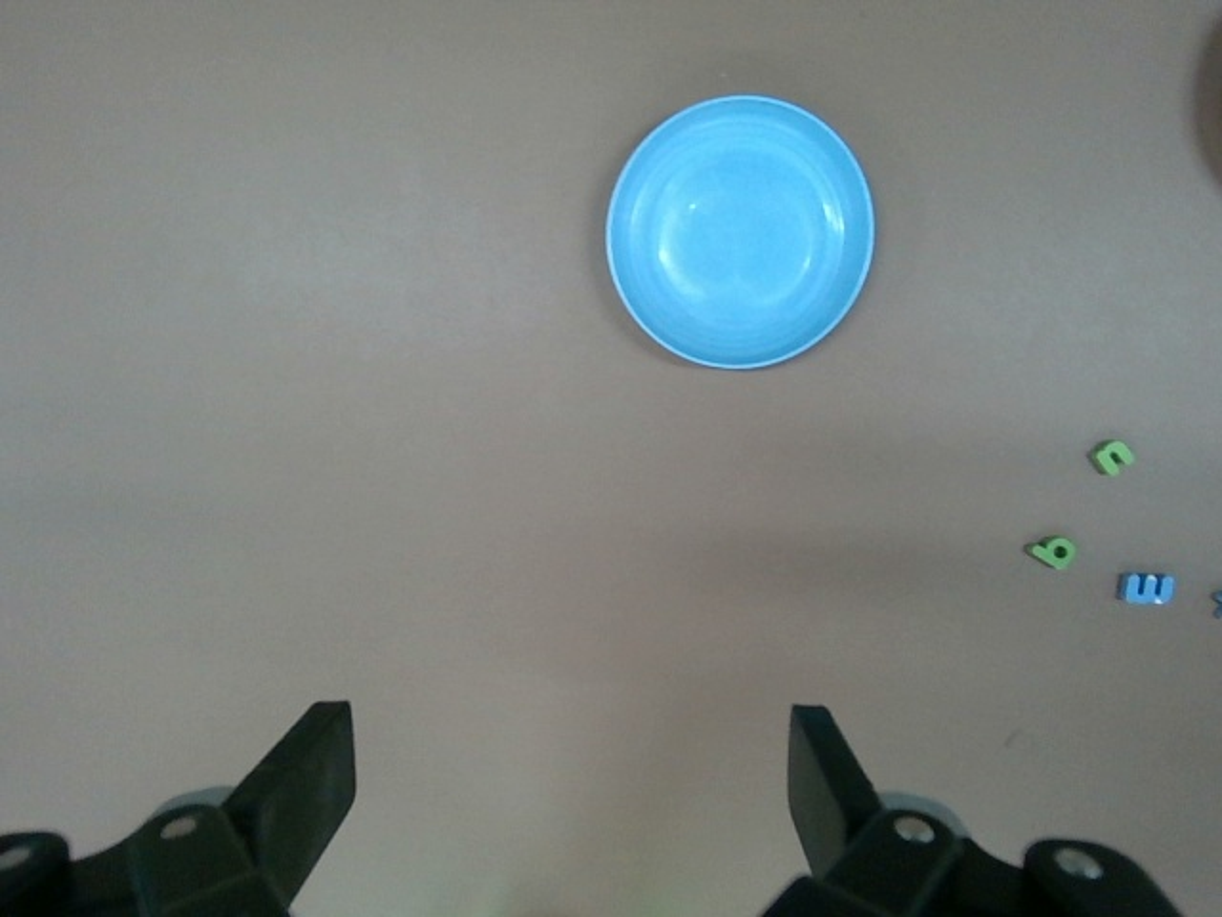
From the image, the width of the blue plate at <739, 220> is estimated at 19.9 cm.
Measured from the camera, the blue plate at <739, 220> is 57.3 cm away.
